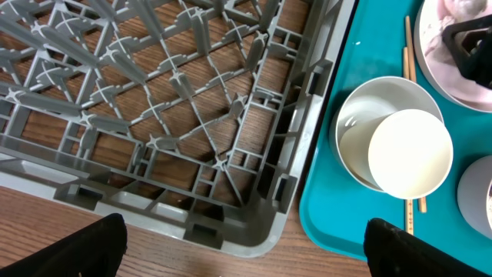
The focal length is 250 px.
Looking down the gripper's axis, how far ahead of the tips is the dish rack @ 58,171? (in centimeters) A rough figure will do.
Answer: 10 centimeters from the fingertips.
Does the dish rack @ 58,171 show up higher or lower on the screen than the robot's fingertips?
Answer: In the image, the dish rack @ 58,171 appears higher than the robot's fingertips.
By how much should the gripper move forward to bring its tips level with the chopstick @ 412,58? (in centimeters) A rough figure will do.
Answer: The chopstick @ 412,58: 25 centimeters.
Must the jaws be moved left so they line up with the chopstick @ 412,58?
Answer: no
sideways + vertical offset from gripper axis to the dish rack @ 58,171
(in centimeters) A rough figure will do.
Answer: The gripper should go 16 centimeters to the left and 4 centimeters down.
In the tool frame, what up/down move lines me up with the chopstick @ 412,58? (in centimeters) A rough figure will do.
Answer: You'd move 3 centimeters up.
